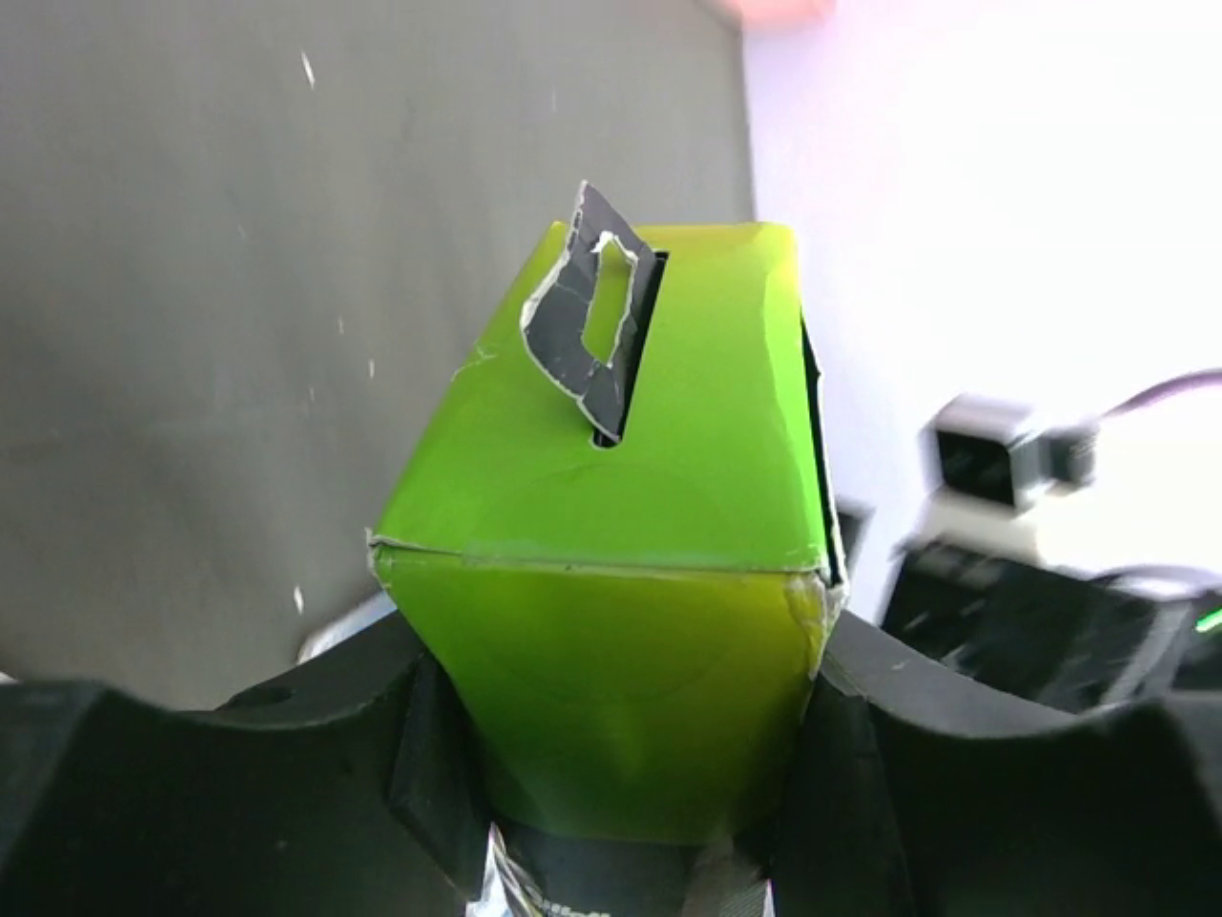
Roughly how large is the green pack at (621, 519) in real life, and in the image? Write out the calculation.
Actual span: about 9.7 cm
Edges: (525, 822), (714, 227)
Apparent span = sqrt((714 - 525)^2 + (822 - 227)^2) = 624 px
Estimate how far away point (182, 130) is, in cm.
22.2
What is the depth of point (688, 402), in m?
0.090
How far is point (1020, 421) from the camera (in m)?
0.293
